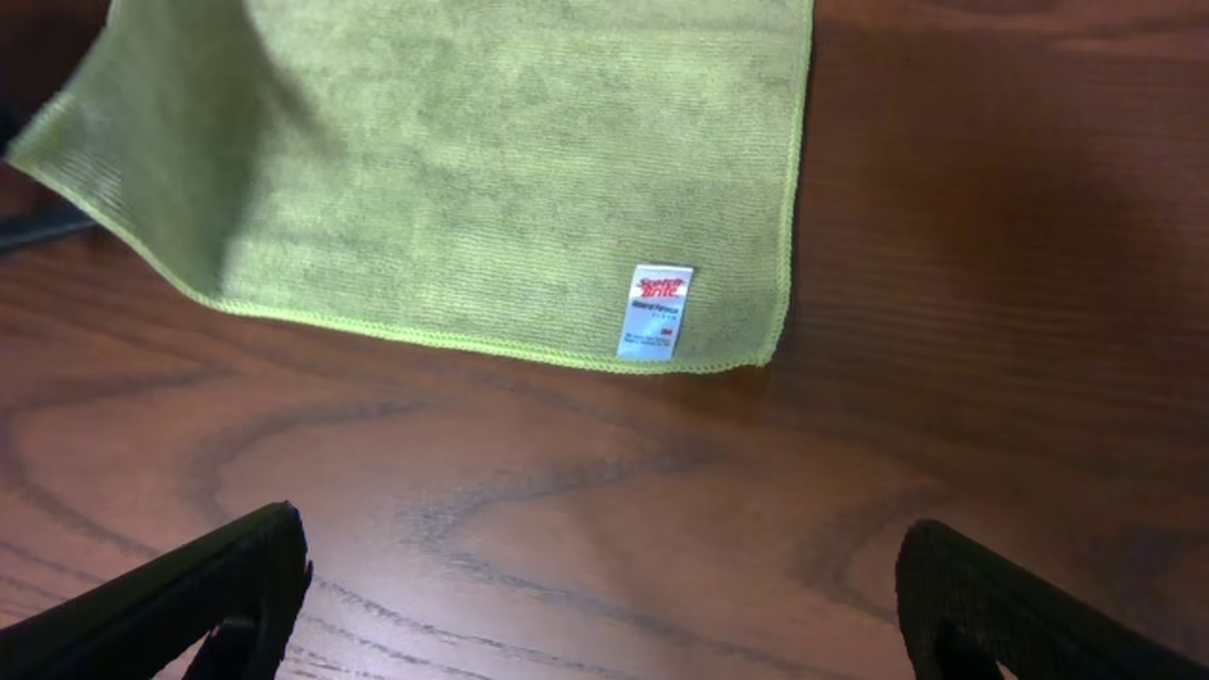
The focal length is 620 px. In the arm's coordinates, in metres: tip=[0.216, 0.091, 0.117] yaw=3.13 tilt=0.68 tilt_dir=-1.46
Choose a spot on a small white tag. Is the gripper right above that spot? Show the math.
Small white tag: at (662, 282)
Spot straight below the gripper: (635, 522)
Error right in the image ≈ 0.012 m
Error up in the image ≈ 0.086 m
Image right, in the arm's axes = (cos(yaw), sin(yaw)) = (cos(3.13), sin(3.13)) = (-1.000, 0.012)
Image up, in the arm's axes = (-sin(yaw), cos(yaw)) = (-0.012, -1.000)
Move = error right × image right + error up × image up = 0.012 × (-1.000, 0.012) + 0.086 × (-0.012, -1.000) = (-0.013, -0.086) m
Target = tip + move = (0.216, 0.091) + (-0.013, -0.086) = (0.203, 0.005) m
Length of the move = √((-0.013)² + (-0.086)²) = 0.087 m
Lined up (within 0.02 m)? 0.087 ≥ 0.02, so no
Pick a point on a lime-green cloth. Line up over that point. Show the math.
Lime-green cloth: at (388, 169)
Spot straight below the gripper: (635, 522)
Error right in the image ≈ -0.099 m
Error up in the image ≈ 0.139 m
Image right, in the arm's axes = (cos(yaw), sin(yaw)) = (cos(3.13), sin(3.13)) = (-1.000, 0.012)
Image up, in the arm's axes = (-sin(yaw), cos(yaw)) = (-0.012, -1.000)
Move = error right × image right + error up × image up = -0.099 × (-1.000, 0.012) + 0.139 × (-0.012, -1.000) = (0.097, -0.140) m
Target = tip + move = (0.216, 0.091) + (0.097, -0.140) = (0.313, -0.049) m
Length of the move = √(0.097² + (-0.140)²) = 0.170 m
Lined up to begin with (within 0.02 m)? 0.170 ≥ 0.02, so no
